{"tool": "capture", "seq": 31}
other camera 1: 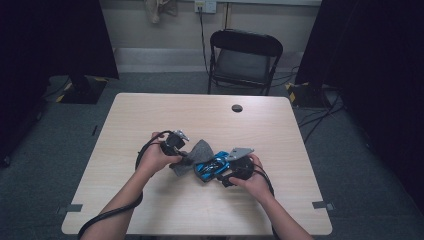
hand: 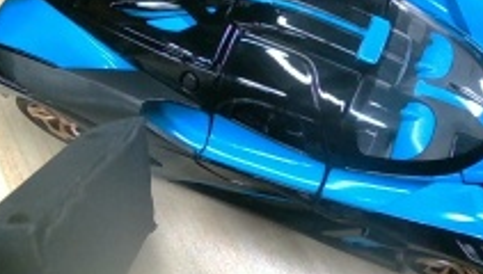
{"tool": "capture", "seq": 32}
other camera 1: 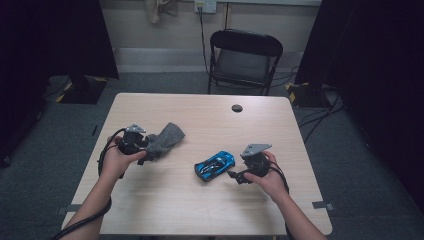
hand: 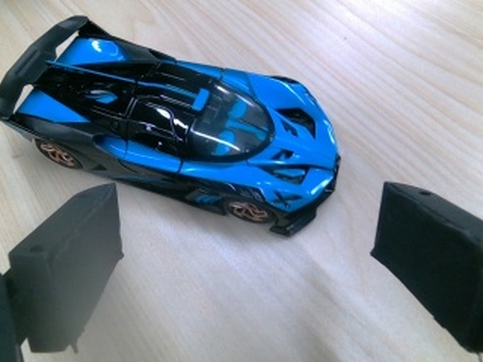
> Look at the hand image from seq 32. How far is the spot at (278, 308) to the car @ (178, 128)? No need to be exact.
It comes to 8 centimeters.
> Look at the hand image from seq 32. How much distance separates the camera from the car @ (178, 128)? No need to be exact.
13 centimeters.
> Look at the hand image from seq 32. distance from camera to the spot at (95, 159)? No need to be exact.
It's 13 centimeters away.
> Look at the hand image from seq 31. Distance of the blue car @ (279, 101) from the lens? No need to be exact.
9 centimeters from the camera.
